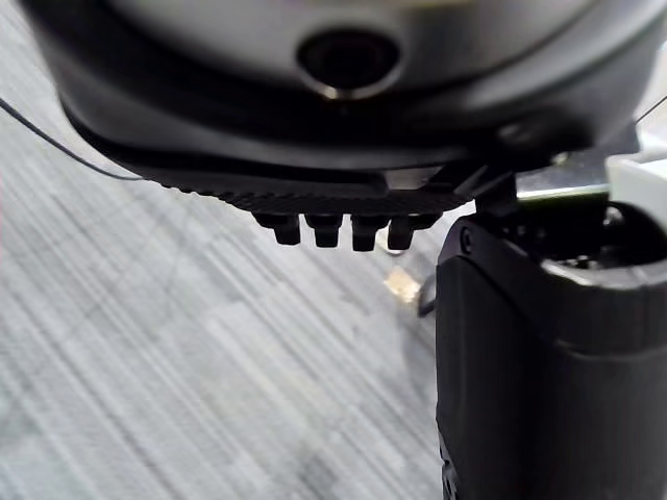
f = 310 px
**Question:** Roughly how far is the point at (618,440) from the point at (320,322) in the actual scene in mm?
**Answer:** 788 millimetres.

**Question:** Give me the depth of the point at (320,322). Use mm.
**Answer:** 812 millimetres.

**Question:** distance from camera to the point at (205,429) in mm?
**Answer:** 583 millimetres.

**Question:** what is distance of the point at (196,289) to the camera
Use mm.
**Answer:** 706 millimetres.

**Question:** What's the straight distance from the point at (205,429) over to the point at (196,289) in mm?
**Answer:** 294 millimetres.

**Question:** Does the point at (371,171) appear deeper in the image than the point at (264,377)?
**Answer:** No.

